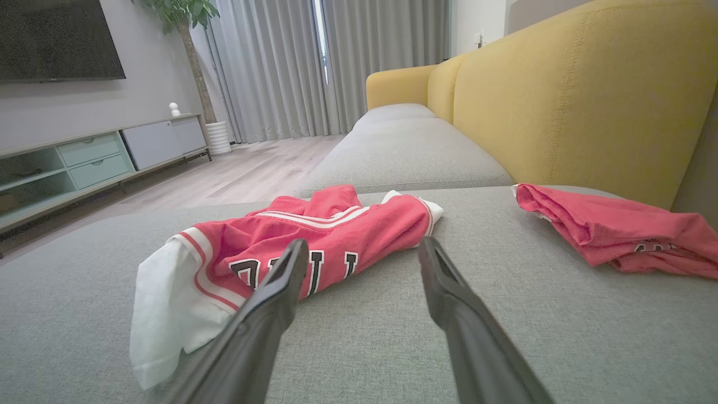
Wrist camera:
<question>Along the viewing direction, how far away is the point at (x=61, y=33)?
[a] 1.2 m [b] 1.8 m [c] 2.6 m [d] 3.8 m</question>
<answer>b</answer>
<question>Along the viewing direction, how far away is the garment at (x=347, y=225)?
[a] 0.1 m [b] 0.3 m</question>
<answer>b</answer>
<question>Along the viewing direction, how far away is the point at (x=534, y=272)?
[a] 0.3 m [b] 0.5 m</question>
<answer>a</answer>
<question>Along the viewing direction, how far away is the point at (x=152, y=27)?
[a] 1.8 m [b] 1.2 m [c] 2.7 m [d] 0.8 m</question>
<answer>c</answer>
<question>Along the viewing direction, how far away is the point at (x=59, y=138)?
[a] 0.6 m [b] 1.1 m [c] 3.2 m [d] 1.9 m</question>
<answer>d</answer>
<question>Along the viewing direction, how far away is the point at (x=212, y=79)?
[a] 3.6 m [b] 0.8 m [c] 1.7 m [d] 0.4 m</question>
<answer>a</answer>
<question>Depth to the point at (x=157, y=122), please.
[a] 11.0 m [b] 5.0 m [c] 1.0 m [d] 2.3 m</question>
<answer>d</answer>
